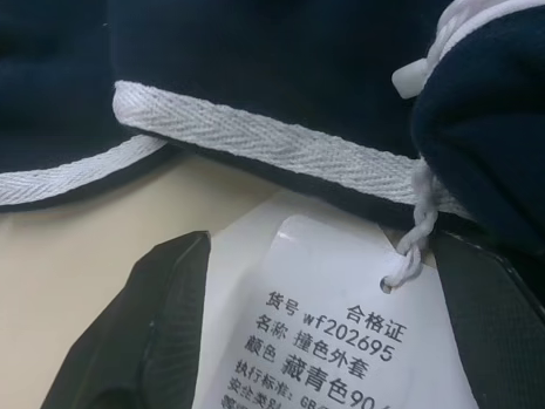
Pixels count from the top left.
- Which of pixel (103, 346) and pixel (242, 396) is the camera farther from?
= pixel (242, 396)
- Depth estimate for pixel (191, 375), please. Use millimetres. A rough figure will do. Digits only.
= 79
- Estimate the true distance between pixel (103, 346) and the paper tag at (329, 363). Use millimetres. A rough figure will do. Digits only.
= 51
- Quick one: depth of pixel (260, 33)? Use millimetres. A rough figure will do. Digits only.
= 98
